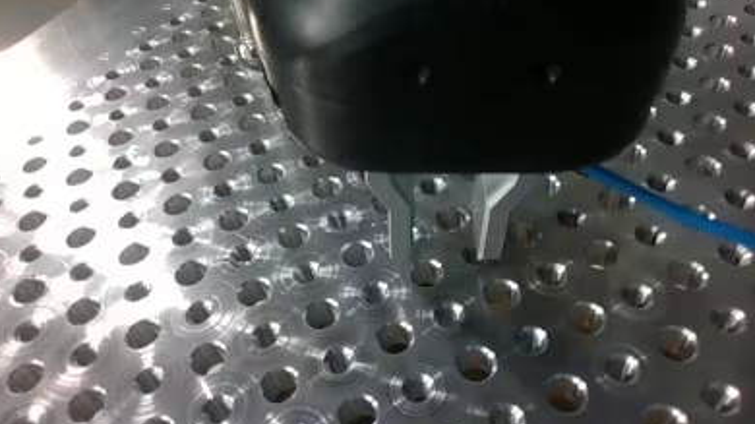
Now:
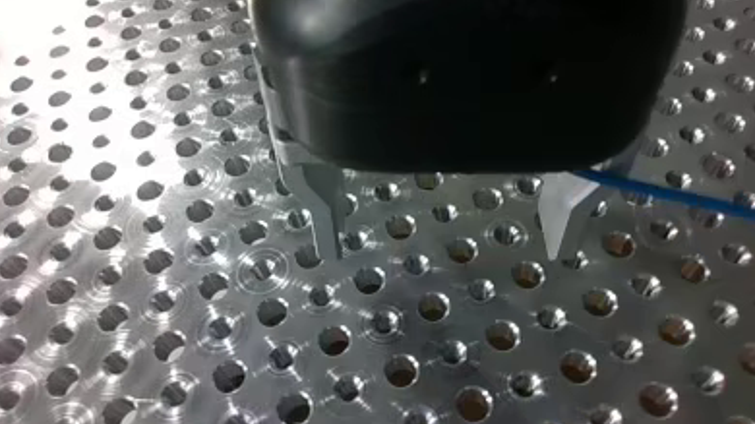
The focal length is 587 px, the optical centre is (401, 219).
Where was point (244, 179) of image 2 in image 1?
[264, 309]
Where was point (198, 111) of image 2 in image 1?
[202, 225]
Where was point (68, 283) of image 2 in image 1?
out of view
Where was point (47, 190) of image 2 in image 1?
[12, 341]
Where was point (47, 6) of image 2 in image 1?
[24, 114]
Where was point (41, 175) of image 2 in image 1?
[5, 321]
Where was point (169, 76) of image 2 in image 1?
[166, 185]
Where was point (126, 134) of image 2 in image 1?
[114, 260]
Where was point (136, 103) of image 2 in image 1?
[126, 221]
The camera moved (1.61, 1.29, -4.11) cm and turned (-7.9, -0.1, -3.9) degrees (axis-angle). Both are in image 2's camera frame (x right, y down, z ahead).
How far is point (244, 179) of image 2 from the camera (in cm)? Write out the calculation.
In image 1: (264, 309)
Lens distortion: small
With the camera's turn undone = (264, 309) rotated by (7.9, 0.1, 3.9) degrees = (263, 218)
Disparity in y = 218 - 179 = 39 px
Pixels from centre = 218 - 219 = -1 px
Depth = (focal length * move down - pixels from centre * move ahead) / disparity = (587 * 1.29 - (-1) * (-4.11)) / 39 = (757.23 - 4.11) / 39 = 753.12 / 39 = 19.3 cm
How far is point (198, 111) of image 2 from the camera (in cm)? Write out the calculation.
In image 1: (202, 225)
Lens distortion: small
With the camera's turn undone = (202, 225) rotated by (7.9, 0.1, 3.9) degrees = (204, 130)
Disparity in y = 130 - 111 = 19 px
Pixels from centre = 130 - 219 = -89 px
Depth = (focal length * move down - pixels from centre * move ahead) / disparity = (587 * 1.29 - (-89) * (-4.11)) / 19 = (757.23 - 365.79) / 19 = 391.44 / 19 = 20.6 cm
